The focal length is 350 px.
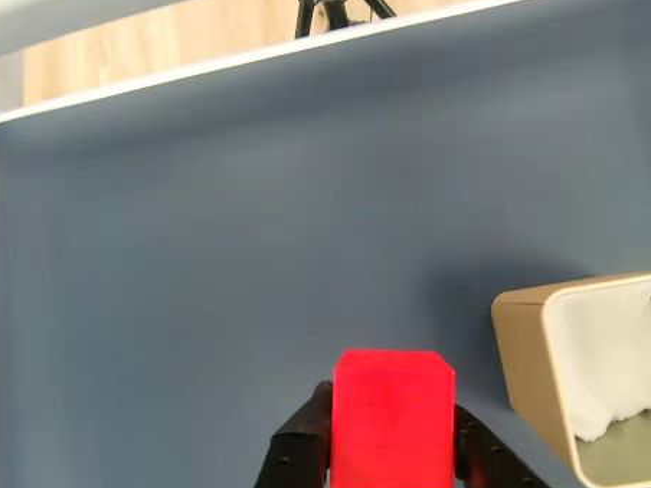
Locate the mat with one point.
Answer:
(176,287)

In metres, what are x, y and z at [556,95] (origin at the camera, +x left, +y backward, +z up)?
(-0.142, -0.209, 0.090)

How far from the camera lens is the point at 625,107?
7.98 inches

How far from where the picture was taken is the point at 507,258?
204 millimetres

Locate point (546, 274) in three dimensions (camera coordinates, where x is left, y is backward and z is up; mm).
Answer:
(-133, -199, -18)

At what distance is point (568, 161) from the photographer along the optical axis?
0.205 meters

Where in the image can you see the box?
(536, 373)

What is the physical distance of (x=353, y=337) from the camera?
208 mm

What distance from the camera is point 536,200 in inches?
8.08

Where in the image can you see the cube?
[393, 421]

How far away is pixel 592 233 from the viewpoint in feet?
0.649

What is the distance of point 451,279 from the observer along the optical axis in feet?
0.679

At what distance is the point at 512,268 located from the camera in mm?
203
